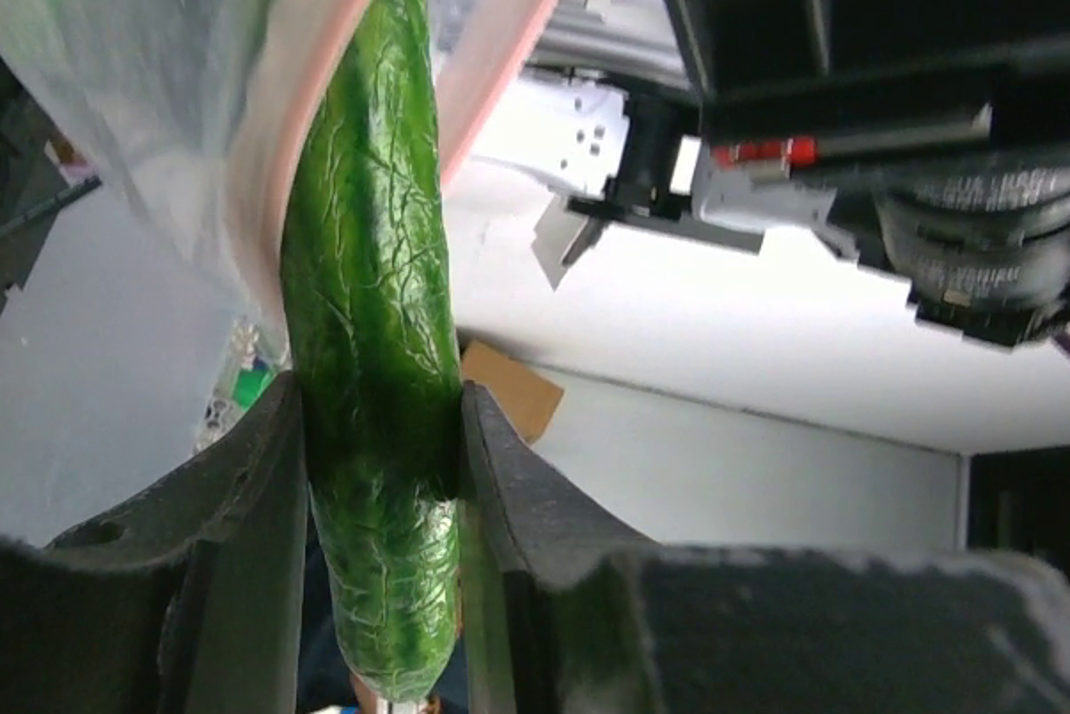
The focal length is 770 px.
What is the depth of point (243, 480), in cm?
9.1
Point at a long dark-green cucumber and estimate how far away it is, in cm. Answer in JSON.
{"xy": [369, 281], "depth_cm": 12.1}
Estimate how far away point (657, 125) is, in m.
0.47
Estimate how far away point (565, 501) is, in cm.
8.6
